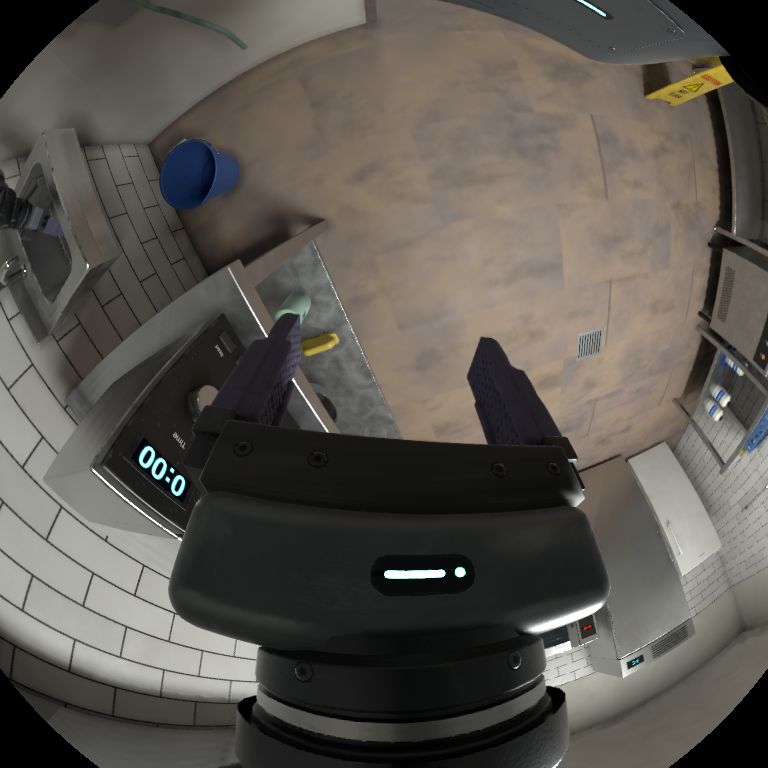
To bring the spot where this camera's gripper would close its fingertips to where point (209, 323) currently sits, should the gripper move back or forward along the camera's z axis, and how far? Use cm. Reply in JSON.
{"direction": "forward", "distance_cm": 18.7}

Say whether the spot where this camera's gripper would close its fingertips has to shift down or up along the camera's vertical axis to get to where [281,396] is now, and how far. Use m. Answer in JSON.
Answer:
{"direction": "down", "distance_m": 0.026}

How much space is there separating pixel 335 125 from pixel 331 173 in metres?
0.217

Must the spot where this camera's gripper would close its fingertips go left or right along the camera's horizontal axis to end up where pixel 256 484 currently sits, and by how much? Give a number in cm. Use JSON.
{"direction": "left", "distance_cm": 2.9}

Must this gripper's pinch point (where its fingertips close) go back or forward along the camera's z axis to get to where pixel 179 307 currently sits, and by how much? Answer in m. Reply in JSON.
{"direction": "forward", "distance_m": 0.210}

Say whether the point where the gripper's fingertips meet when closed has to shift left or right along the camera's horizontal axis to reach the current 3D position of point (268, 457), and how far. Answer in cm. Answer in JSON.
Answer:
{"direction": "left", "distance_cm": 2.9}

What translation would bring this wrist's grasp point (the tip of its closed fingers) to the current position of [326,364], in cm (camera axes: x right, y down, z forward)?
(-23.7, -5.9, 100.2)

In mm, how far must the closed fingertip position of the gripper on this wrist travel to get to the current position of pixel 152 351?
501

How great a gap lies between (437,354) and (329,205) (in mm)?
899

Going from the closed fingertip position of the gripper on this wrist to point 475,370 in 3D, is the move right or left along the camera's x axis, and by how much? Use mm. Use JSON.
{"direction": "right", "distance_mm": 47}

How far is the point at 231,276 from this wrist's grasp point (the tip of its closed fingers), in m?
0.314

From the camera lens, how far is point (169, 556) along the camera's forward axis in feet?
0.933

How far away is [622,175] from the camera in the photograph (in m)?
0.804

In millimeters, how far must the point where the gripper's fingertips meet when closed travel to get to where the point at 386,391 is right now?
1479

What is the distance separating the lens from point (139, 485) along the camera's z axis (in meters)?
0.175

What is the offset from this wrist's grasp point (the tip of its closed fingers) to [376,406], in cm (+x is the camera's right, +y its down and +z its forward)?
(-3.7, 12.1, 114.4)

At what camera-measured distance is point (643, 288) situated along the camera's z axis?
1166mm

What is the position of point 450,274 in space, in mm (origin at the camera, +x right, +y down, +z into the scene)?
(301, -495, 1216)

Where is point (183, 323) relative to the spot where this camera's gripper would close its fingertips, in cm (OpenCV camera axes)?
(-32.7, -7.8, 22.8)

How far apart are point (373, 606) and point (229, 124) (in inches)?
58.57
